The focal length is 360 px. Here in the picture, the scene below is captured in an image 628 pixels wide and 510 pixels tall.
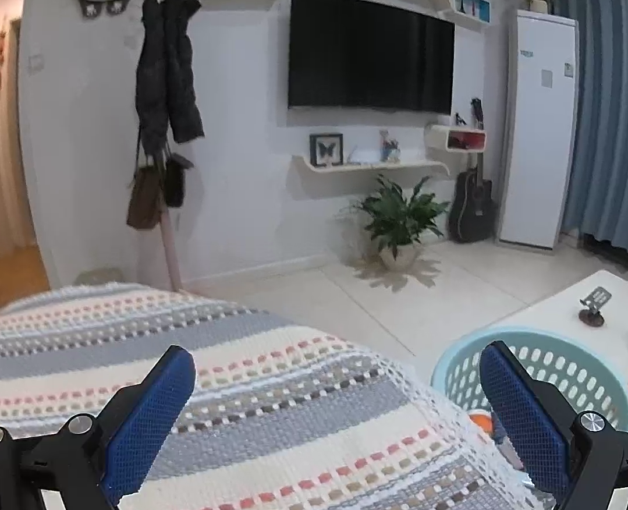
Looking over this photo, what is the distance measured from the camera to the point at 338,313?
1.64m

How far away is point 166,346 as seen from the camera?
0.30m

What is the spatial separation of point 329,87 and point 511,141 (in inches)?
52.25

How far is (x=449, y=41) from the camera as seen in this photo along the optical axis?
5.982ft

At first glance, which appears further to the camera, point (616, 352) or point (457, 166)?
point (457, 166)

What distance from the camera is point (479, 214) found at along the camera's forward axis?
2.35 meters

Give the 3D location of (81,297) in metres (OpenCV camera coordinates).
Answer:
(-0.276, 0.050, 0.357)

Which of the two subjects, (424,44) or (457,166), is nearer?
(424,44)

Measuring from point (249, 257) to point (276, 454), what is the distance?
1.72 m

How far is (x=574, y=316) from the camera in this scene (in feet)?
2.80

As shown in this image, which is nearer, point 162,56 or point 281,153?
point 162,56

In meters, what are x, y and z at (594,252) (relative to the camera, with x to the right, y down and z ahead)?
(2.181, -0.005, 2.172)

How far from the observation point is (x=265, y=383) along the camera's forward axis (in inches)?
10.70

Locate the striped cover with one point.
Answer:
(222, 446)

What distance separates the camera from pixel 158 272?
170.3 centimetres

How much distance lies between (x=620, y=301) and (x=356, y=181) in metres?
1.49

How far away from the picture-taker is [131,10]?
3.894ft

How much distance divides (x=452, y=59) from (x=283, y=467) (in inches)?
91.71
